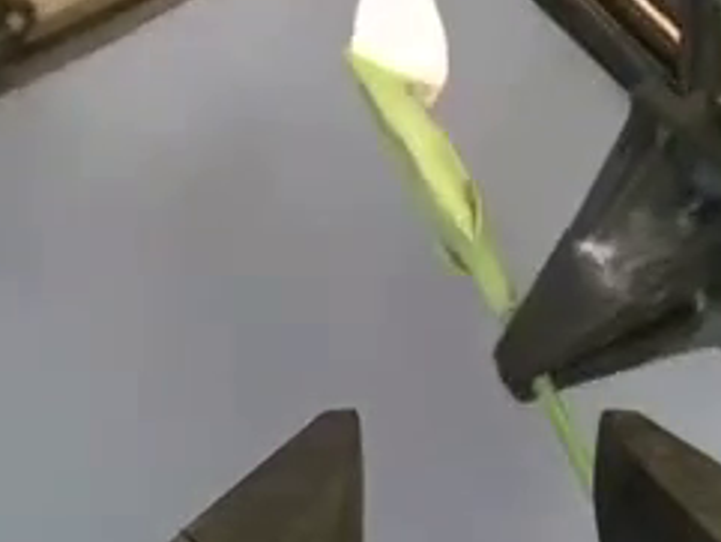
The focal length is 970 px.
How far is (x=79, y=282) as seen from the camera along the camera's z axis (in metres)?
0.303

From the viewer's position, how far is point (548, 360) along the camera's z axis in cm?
25.1

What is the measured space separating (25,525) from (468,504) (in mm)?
152

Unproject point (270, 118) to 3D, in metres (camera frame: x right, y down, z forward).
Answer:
(-0.036, -0.062, 0.398)

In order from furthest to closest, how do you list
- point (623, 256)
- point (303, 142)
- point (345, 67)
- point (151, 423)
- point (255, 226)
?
1. point (345, 67)
2. point (303, 142)
3. point (255, 226)
4. point (151, 423)
5. point (623, 256)

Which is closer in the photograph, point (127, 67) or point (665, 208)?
point (665, 208)

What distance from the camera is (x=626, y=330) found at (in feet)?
0.811

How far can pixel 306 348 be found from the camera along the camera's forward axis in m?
0.338

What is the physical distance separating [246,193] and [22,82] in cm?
8.7

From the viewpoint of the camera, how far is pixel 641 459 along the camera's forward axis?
8.8cm

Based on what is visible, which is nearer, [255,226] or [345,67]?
[255,226]

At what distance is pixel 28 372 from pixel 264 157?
5.52 inches

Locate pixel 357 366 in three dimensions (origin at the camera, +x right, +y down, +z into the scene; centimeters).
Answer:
(-0.1, 3.5, 34.6)

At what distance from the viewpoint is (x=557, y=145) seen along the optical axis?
514 millimetres

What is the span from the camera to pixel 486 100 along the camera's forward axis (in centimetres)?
49.8

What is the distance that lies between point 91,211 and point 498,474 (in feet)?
0.563

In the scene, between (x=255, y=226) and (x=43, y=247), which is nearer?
(x=43, y=247)

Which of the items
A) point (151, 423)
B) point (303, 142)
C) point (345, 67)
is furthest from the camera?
point (345, 67)

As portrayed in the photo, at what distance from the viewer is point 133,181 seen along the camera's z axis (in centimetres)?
33.7

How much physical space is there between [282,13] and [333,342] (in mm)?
175

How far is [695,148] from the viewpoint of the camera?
23.8 centimetres

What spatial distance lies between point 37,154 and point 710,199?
0.211 metres

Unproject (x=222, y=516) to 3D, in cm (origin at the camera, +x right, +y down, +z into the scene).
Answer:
(-1.1, 2.0, 7.7)
